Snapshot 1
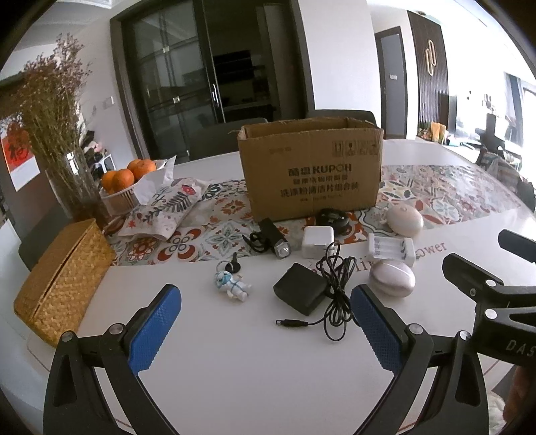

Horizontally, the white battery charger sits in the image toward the right.
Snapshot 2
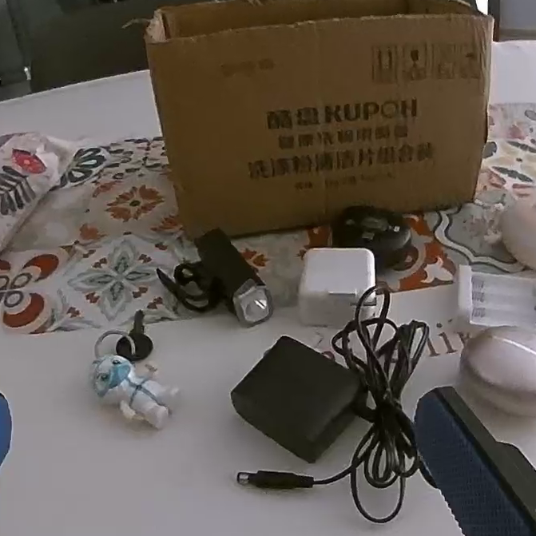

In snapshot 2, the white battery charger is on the right.
